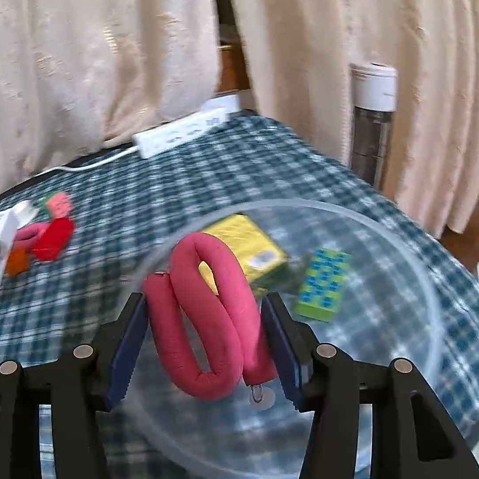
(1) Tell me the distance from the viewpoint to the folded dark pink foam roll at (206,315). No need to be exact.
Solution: 0.10m.
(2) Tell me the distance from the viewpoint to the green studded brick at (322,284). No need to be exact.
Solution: 0.19m.
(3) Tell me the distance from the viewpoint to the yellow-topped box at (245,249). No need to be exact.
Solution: 0.20m.
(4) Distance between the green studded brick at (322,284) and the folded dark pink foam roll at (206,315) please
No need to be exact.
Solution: 0.12m.
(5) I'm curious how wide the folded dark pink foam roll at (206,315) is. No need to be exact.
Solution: 0.04m.
